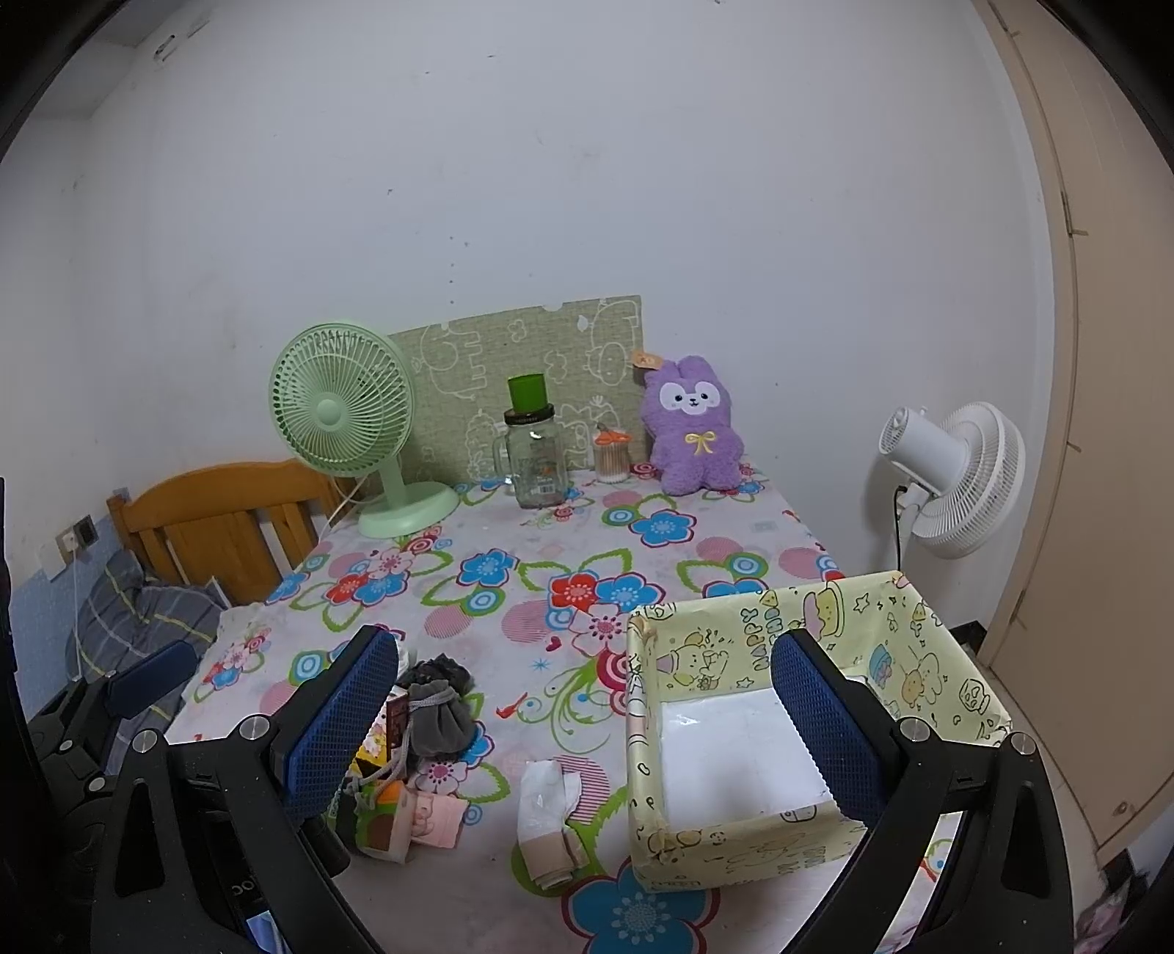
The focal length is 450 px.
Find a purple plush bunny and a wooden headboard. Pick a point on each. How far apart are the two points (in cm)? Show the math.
Purple plush bunny: at (698, 448), depth ≈ 62.2 cm
Wooden headboard: at (202, 511), depth ≈ 79.4 cm
Difference in the image plane ≈ 107.5 cm
Depth difference = 79.4 - 62.2 = 17.2 cm
Straight-line distance = sqrt(difference in the image plane^2 + depth difference^2) = sqrt(107.5^2 + 17.2^2) = 108.9 cm
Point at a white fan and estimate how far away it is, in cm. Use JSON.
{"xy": [963, 465], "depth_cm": 55.7}
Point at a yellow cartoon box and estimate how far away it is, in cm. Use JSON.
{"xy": [731, 800], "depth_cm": 22.6}
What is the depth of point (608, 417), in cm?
75.5
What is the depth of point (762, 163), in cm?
55.9
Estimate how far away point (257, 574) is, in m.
0.865
